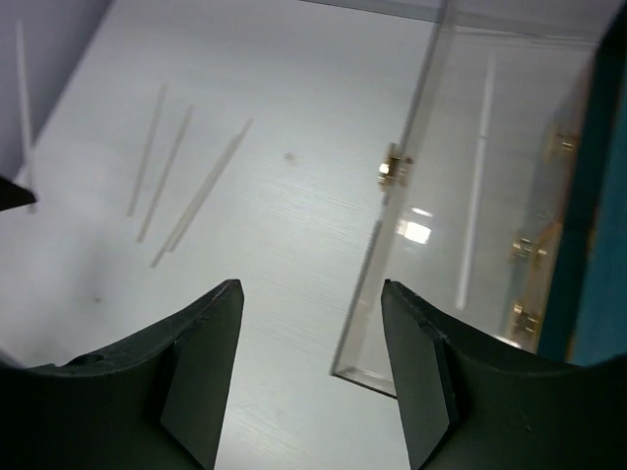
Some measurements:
Which one is closer up, the spot at pixel (489, 322) or the spot at pixel (167, 76)? Answer in a sentence.

The spot at pixel (489, 322) is nearer.

I need to know: is the spot at pixel (176, 222) over 14in from the camera?

yes

Calculate the distance from the spot at pixel (207, 209) to the spot at pixel (404, 43). Answer in a sentence.

I get 14.5in.

